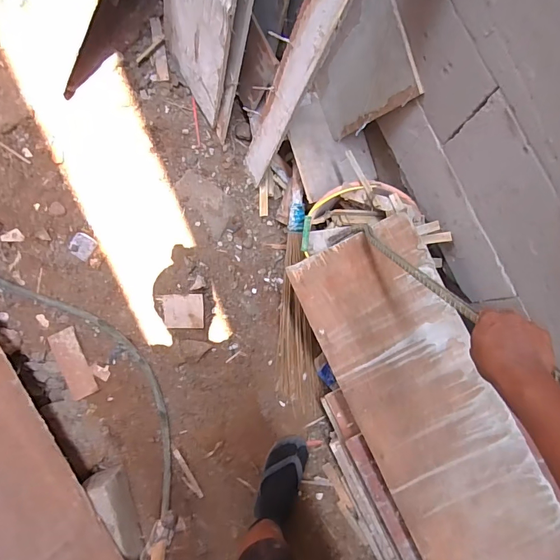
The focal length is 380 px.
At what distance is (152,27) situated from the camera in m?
1.225

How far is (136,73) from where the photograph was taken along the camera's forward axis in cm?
123.0

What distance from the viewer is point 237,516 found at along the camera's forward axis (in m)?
1.210

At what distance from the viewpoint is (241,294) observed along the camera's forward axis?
1228 millimetres

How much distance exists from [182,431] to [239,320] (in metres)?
0.412

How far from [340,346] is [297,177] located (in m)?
0.507

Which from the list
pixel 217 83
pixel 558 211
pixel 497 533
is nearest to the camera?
pixel 558 211

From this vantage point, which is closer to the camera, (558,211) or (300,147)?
(558,211)

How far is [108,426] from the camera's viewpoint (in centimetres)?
125.0

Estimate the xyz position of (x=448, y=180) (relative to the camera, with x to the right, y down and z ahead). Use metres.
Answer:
(0.375, -0.223, 0.852)

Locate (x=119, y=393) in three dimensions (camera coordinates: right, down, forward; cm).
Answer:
(-52.6, 37.2, 125.4)

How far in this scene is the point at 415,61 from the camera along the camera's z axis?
776 millimetres

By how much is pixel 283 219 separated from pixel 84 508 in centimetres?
99.9

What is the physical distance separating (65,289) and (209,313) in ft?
1.589

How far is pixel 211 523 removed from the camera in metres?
1.229

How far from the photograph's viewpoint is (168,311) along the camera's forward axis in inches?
47.77

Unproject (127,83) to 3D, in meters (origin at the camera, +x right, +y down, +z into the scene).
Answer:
(-0.485, -0.626, 1.220)

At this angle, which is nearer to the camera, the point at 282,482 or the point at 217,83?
the point at 217,83

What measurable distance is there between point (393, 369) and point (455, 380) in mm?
140

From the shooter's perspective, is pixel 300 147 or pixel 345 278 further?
pixel 300 147

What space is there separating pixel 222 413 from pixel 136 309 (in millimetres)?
440

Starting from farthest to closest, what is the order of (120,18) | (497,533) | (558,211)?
(120,18)
(497,533)
(558,211)

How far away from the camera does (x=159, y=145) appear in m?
1.246
